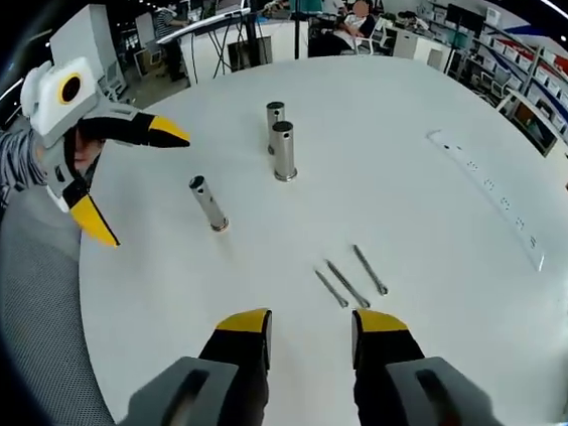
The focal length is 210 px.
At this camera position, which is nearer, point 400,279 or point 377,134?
point 400,279

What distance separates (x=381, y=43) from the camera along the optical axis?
2.343 meters

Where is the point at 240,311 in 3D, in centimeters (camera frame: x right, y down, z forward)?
(-3.7, 8.0, 15.8)

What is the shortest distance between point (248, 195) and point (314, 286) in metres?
0.115

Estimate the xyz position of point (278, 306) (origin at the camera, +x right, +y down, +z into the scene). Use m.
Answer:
(-0.005, 0.075, 0.159)

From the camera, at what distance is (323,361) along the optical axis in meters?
0.132

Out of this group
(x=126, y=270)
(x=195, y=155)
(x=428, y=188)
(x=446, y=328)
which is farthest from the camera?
(x=195, y=155)

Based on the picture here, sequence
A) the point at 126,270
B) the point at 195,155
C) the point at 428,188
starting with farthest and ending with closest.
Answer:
the point at 195,155 > the point at 428,188 > the point at 126,270

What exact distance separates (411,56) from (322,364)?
3557 mm

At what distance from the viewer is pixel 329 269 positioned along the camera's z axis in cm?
17.4

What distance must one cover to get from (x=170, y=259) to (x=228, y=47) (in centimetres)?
204.9

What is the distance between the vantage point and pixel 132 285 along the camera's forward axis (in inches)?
6.75

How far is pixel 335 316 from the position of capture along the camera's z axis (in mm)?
151

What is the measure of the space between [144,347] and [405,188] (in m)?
0.322

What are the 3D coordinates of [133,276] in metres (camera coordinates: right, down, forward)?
(-0.161, 0.065, 0.177)

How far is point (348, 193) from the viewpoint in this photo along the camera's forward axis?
0.217 metres

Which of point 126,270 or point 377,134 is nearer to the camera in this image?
point 126,270

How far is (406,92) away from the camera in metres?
0.379

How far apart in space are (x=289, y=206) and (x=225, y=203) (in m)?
0.068

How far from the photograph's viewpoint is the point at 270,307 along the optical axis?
159 millimetres

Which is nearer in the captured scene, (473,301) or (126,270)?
(473,301)

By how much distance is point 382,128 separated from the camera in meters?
0.286

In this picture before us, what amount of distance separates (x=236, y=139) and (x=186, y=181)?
0.091 meters
